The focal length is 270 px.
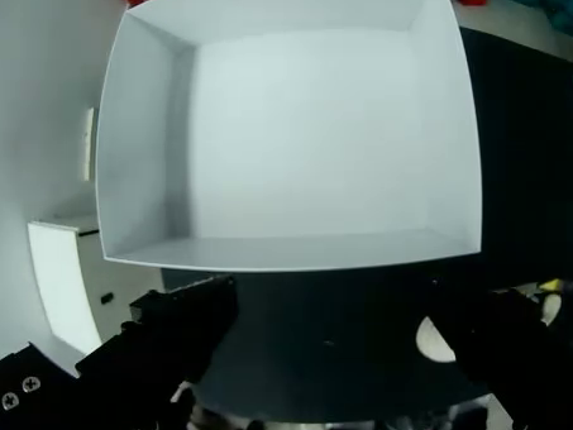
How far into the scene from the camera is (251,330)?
1.250 feet

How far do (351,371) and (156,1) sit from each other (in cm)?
57.8

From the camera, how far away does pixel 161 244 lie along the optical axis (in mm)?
335

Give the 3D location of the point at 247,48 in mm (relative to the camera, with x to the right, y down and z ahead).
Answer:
(-66, -237, 332)

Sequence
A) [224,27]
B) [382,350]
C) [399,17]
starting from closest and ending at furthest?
[399,17] < [224,27] < [382,350]

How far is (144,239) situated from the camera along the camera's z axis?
1.079ft

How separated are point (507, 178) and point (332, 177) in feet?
0.89

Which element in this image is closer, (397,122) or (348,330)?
(397,122)

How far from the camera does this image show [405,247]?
0.814 ft

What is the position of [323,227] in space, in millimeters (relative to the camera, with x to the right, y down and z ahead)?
(47, 16, 345)

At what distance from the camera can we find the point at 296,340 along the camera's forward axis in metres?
0.37

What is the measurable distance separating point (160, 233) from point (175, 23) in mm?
294

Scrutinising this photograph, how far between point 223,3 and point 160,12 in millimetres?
86

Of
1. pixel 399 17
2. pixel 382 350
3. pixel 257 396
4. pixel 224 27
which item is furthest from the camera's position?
pixel 257 396

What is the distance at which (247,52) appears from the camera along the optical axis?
1.090 ft

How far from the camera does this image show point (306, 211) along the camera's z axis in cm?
34.6

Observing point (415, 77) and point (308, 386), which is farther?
point (308, 386)

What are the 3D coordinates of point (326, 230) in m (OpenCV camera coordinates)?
(0.052, 0.021, 0.345)

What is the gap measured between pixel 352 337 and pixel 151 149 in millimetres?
390

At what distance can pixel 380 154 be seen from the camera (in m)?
0.32

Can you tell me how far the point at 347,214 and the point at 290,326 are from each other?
18.5 centimetres

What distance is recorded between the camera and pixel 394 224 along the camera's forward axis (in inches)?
12.99
